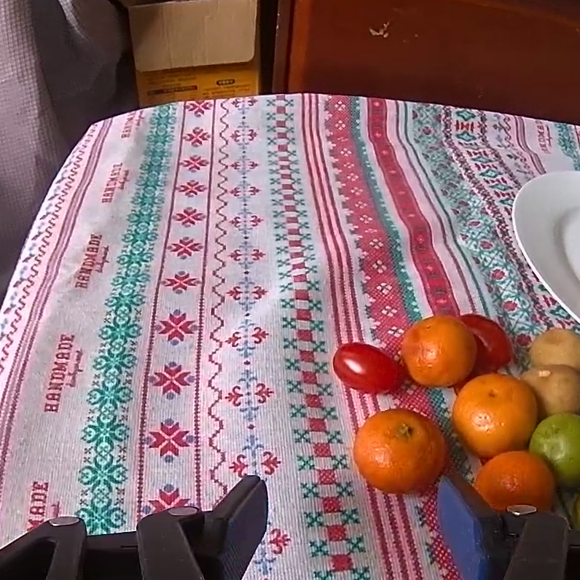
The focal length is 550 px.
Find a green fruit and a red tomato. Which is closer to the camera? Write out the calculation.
Green fruit: pixel (569, 443), depth ≈ 18.9 cm
Red tomato: pixel (363, 367), depth ≈ 21.8 cm
Comparison: 18.9 < 21.8
Answer: green fruit
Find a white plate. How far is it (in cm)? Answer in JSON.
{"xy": [577, 222], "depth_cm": 32.8}
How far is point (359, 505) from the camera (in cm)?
19.2
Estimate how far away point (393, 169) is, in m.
0.344
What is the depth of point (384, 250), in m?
0.282
